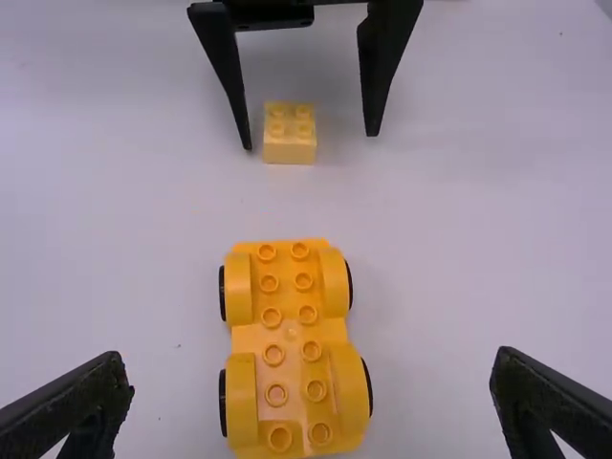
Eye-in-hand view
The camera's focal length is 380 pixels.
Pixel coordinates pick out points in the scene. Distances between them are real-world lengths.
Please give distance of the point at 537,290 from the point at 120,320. Around 22.2 centimeters.
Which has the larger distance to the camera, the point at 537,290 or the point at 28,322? The point at 537,290.
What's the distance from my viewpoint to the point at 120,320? Around 18.0 centimeters.
